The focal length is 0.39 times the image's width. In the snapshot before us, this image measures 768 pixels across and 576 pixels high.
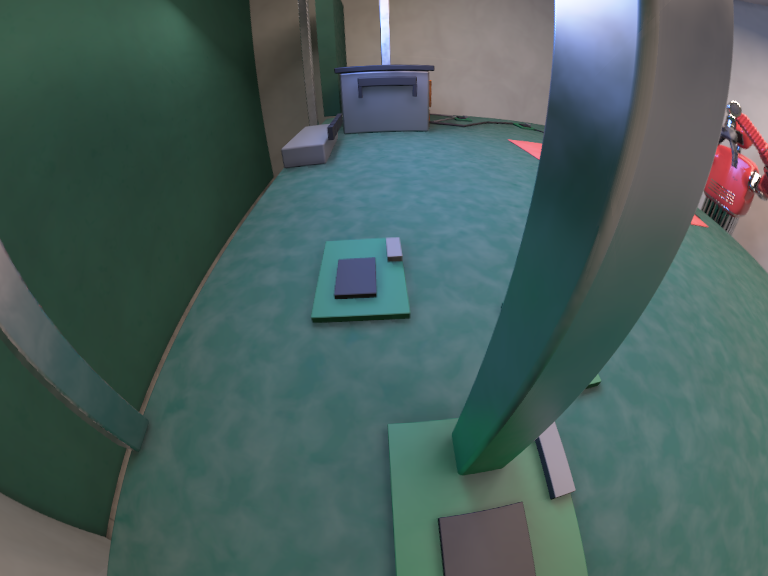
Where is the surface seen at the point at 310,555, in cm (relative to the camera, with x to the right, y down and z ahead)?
(-6.8, 24.7, 18.9)

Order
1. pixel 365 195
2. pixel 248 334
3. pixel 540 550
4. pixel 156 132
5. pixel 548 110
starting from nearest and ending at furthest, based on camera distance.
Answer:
pixel 548 110 → pixel 540 550 → pixel 248 334 → pixel 365 195 → pixel 156 132

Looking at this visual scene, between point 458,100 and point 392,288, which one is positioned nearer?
point 392,288

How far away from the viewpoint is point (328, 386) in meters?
0.336

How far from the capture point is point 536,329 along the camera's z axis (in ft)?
0.370

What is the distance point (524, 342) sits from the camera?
0.124 meters

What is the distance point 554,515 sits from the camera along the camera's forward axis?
0.629 feet

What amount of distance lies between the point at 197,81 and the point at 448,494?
8.204 ft

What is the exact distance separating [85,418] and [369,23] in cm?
359.4

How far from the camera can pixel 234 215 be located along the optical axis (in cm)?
230.1

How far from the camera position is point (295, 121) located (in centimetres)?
295.3

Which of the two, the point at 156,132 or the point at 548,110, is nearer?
the point at 548,110

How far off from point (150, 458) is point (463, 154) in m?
1.240

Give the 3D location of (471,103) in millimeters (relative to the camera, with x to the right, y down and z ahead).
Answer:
(1017, -2145, 2879)

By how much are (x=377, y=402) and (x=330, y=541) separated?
16.4 centimetres

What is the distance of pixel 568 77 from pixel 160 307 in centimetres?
183.0

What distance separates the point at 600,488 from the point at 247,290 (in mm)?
581

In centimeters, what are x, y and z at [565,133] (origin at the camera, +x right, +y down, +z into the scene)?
(6.1, -5.2, 7.7)

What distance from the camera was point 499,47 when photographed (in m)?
2.391

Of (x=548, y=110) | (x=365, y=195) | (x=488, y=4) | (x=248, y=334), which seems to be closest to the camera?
(x=548, y=110)

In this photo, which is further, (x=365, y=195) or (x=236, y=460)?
(x=365, y=195)

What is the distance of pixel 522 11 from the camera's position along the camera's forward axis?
6.695 feet

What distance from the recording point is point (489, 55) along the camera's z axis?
2.470 m
